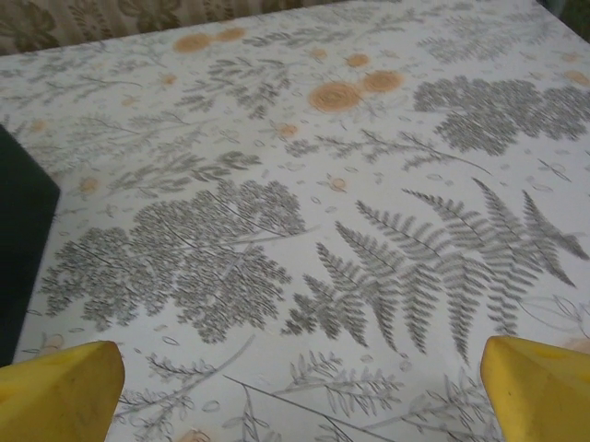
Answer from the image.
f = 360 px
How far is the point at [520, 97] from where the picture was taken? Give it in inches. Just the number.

10.2

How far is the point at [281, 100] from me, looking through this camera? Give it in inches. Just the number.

11.3

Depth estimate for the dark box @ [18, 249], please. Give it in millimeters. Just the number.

195

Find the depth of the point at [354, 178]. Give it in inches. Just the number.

9.0

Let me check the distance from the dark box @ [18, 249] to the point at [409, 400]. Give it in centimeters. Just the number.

21.3

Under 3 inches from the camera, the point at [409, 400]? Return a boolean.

false

